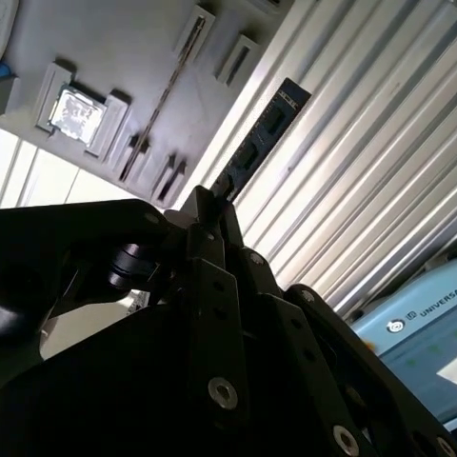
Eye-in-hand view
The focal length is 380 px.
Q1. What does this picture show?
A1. A black robot gripper holds a thin dark stick-shaped part above a ridged metal surface, next to a grey fixture with holders.

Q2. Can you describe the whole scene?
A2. A black gripper reaches up from the bottom of the view and holds a narrow dark part with lettering on it. Behind it are a ridged silver surface and a grey fixture with raised holders, one pair of which holds a shiny square part. A light blue object with white lettering is visible at the right edge.

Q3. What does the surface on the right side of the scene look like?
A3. It is a silver metal surface with long parallel ridges and grooves.

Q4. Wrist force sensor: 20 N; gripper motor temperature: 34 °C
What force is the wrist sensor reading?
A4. 20 N

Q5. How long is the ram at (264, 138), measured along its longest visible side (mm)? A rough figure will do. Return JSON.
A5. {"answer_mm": 49}

